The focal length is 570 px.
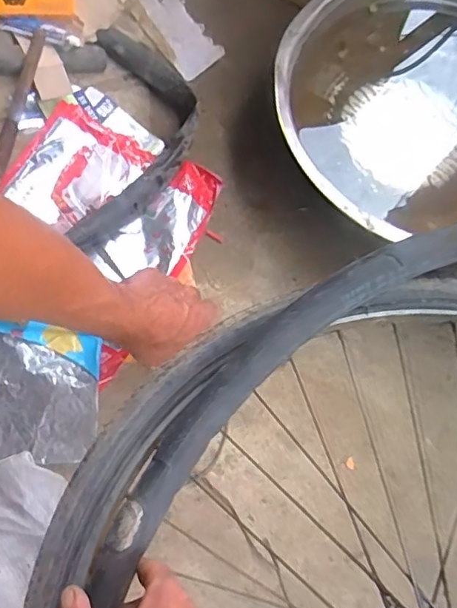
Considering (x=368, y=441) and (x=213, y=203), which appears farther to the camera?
(x=213, y=203)

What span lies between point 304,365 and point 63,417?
0.888 ft

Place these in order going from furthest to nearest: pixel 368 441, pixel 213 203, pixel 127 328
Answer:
pixel 213 203 > pixel 368 441 > pixel 127 328

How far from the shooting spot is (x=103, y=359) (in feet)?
1.921

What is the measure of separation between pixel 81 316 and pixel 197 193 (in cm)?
33.0

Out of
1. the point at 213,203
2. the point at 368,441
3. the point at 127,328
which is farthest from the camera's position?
the point at 213,203

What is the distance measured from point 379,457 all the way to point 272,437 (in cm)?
11.9

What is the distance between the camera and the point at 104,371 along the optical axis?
1.893ft

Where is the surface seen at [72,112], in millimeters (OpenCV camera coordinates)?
(-192, -232, 678)

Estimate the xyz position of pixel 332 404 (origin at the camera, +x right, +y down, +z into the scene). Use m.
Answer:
(0.110, 0.113, 0.641)

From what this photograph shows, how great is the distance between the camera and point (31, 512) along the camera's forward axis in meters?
0.500

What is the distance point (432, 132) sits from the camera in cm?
74.6

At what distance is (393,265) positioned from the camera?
16.37 inches

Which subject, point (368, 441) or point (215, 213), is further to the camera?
point (215, 213)

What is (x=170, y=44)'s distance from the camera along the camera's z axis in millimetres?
768

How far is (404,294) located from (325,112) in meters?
0.388

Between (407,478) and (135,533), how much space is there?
1.178ft

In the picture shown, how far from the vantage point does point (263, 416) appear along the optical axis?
611 mm

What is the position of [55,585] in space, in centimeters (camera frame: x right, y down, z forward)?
(-11.7, 18.8, 35.9)

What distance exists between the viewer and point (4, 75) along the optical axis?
666 mm

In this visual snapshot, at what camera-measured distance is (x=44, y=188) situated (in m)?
0.646

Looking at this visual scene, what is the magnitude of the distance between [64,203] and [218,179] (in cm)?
19.3
